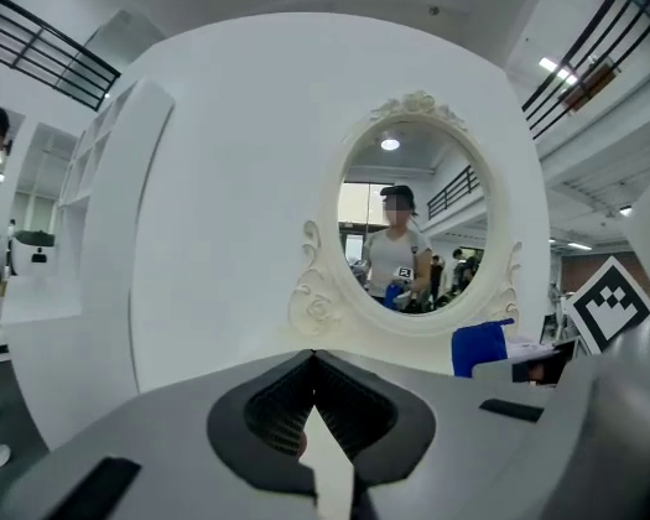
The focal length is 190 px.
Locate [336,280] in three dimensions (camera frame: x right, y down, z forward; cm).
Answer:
(2.8, 5.1, 46.4)

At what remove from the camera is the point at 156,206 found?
61.8cm

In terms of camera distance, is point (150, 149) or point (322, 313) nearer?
point (322, 313)

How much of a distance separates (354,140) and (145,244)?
923 mm

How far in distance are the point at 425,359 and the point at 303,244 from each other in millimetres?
438

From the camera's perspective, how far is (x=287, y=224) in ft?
1.649

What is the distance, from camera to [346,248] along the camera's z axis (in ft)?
1.644

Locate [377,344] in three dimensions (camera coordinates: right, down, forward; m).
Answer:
(0.134, 0.216, 0.448)

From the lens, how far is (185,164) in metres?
0.602

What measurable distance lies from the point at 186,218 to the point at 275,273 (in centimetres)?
42.5

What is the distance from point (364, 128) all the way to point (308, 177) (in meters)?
0.218

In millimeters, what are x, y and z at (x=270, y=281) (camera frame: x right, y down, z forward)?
(-151, 61, 504)

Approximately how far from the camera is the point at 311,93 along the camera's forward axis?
524 mm

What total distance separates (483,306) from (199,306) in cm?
84.5

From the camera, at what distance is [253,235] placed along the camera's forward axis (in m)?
0.523

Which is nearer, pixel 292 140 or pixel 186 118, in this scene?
pixel 292 140

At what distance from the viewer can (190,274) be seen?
560 mm

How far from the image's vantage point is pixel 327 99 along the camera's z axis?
0.513 meters

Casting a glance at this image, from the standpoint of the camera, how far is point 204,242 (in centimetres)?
55.4

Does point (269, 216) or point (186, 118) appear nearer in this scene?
point (269, 216)

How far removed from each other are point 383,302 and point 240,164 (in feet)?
2.027
